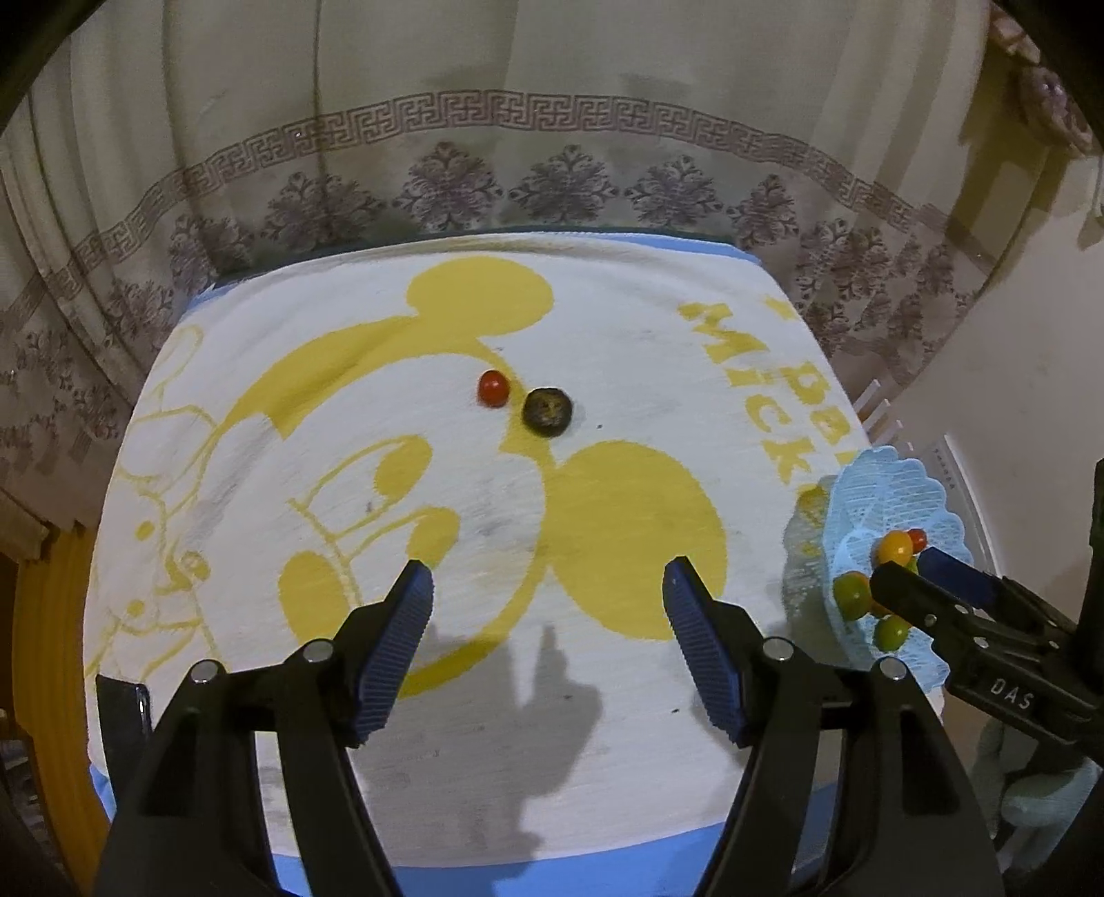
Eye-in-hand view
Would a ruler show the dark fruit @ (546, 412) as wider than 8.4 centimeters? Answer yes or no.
No.
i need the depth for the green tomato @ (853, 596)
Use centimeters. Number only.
22.2
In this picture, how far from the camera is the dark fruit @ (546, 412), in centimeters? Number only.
32.3
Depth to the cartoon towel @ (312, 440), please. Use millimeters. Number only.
312
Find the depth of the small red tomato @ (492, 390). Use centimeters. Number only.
33.2
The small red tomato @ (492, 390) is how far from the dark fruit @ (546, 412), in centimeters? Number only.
4.7
